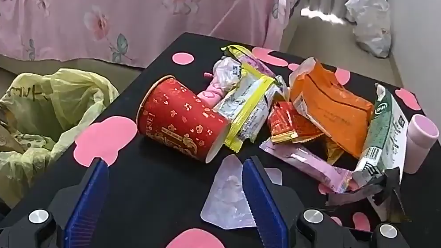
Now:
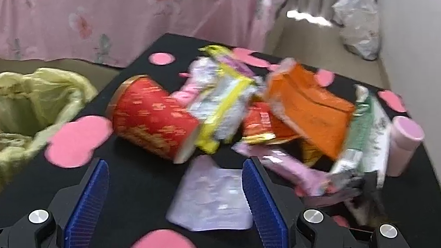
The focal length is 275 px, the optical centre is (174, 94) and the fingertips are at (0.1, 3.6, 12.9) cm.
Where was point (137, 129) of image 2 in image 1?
[165, 130]
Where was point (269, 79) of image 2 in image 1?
[291, 79]
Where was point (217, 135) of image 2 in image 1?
[242, 134]
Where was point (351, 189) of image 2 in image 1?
[374, 186]
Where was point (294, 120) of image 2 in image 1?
[316, 119]
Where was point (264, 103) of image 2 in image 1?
[286, 102]
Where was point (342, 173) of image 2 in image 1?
[363, 171]
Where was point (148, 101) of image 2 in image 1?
[175, 102]
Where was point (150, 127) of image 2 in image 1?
[177, 127]
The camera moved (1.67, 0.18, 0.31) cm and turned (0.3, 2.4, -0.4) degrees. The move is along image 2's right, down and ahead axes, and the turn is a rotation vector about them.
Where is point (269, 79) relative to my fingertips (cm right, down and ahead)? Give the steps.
Same point in image 1: (291, 79)
Lens distortion: too large to triangulate
Estimated depth ≈ 31.3 cm
Right of the camera ≈ 11.2 cm
Down from the camera ≈ -1.8 cm
From the fingertips = (right, down, depth) − fingertips = (11.2, -1.8, 31.3) − (0.1, 3.6, 12.9) = (11.1, -5.4, 18.4) cm
If I closed now, would that point be between the fingertips? no
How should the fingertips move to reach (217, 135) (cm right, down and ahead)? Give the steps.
Same point in image 1: (242, 134)
Lens distortion: too large to triangulate
Estimated depth ≈ 30.7 cm
Right of the camera = (x − centre x) × depth ÷ focal length = (217 − 174) × 30.7 ÷ 275 = 4.8 cm
Down from the camera = (y − centre y) × depth ÷ focal length = (135 − 94) × 30.7 ÷ 275 = 4.6 cm
From the fingertips = (right, down, depth) − fingertips = (4.8, 4.6, 30.7) − (0.1, 3.6, 12.9) = (4.7, 1.0, 17.8) cm
If I closed now, would that point be between the fingertips? no
